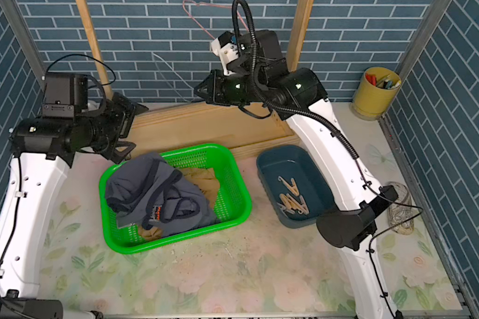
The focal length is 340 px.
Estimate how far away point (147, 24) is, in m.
1.009
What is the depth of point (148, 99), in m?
1.257
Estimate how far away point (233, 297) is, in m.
0.825
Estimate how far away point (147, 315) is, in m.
0.811
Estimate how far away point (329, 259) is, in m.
0.888
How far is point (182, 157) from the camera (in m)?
0.991
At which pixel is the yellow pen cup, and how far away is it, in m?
(377, 89), 1.113 m
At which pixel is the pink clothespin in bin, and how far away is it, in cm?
(304, 208), 95.8 cm
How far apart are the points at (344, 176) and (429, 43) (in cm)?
75.4
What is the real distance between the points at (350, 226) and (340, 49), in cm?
72.0
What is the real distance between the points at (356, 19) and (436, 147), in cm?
43.9
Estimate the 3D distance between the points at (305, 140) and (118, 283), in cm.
59.6
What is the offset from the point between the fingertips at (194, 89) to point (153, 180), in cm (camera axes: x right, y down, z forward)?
-10.7, 21.5, 10.7
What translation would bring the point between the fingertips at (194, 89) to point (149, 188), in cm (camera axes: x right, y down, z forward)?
-11.2, 23.1, 8.3
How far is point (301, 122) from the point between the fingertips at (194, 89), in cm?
29.1
